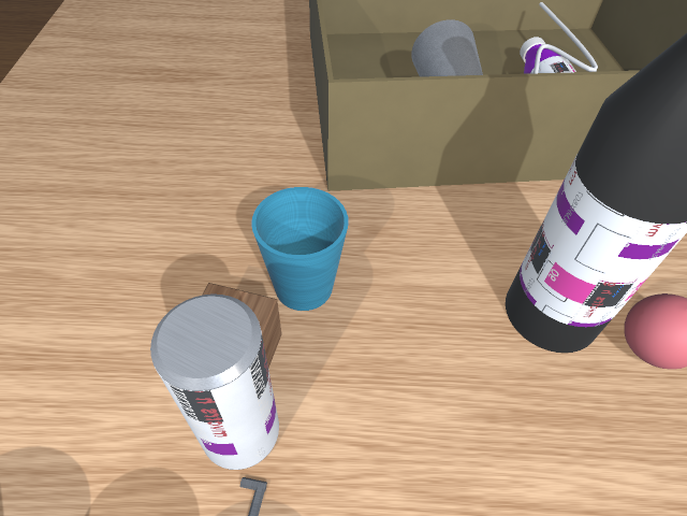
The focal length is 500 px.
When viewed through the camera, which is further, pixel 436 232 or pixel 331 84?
pixel 436 232

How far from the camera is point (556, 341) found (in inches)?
15.05

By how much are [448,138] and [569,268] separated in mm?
183

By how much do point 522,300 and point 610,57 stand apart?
45.9 cm

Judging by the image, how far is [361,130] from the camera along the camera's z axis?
0.44m

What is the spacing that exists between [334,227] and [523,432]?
201mm

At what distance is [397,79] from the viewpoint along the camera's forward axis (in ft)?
1.34

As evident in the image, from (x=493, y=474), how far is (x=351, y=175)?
28.3cm

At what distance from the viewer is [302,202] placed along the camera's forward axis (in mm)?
389

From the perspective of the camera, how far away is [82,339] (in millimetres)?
389

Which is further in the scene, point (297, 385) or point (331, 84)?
point (331, 84)

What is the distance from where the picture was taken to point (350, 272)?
0.44m

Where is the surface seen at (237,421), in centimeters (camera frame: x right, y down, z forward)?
(-5.6, 8.7, 26.9)

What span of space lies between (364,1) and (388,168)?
29.7 centimetres

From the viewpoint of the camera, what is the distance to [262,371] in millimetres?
260

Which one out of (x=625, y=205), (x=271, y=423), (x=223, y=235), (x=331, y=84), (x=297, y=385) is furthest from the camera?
(x=223, y=235)

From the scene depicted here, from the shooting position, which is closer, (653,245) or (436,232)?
(653,245)

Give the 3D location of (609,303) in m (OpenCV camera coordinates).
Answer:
(0.179, 0.031, 0.339)

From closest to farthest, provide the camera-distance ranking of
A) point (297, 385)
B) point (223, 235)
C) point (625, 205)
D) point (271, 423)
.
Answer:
point (625, 205)
point (271, 423)
point (297, 385)
point (223, 235)

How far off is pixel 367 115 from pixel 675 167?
0.803ft

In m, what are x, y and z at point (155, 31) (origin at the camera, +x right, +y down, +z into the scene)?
(-0.252, -0.303, 0.674)

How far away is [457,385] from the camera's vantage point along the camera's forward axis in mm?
374

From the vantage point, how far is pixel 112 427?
1.140 feet
